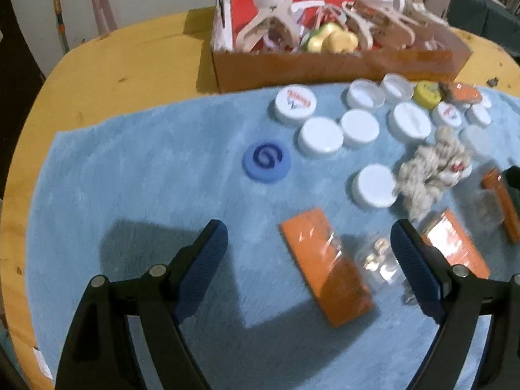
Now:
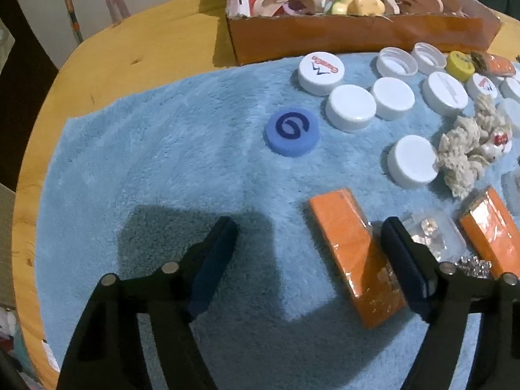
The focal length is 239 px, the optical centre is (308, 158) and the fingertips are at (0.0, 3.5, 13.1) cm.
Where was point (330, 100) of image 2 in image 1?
[301, 132]
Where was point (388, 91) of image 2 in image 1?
[355, 124]
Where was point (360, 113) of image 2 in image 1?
[328, 145]
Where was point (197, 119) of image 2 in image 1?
[181, 144]
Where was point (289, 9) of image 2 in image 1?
[268, 41]
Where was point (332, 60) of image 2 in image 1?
[306, 94]
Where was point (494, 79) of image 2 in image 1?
[460, 107]
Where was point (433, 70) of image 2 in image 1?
[399, 102]
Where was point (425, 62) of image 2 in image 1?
[392, 94]
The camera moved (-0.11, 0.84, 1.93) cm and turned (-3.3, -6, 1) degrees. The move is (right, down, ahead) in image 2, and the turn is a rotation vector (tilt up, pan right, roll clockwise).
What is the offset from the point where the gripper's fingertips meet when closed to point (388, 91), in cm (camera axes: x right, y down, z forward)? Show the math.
Match in image 1: (355, 124)
Lens distortion: too large to triangulate
Depth by eye: about 14.9 cm
Right of the camera: about 5.4 cm
Down from the camera: about -4.4 cm
From the fingertips = (right, down, depth) - fingertips = (5.4, -4.4, 14.9) - (0.0, 3.5, 13.1) = (5.4, -7.9, 1.8) cm
Between the fingers? no
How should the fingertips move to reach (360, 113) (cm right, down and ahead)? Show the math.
Match in image 1: (328, 145)
Lens distortion: too large to triangulate
Depth by eye: about 14.0 cm
Right of the camera: about 3.2 cm
Down from the camera: about -2.7 cm
From the fingertips = (right, down, depth) - fingertips = (3.2, -2.7, 14.0) - (0.0, 3.5, 13.1) = (3.2, -6.2, 0.9) cm
Between the fingers? no
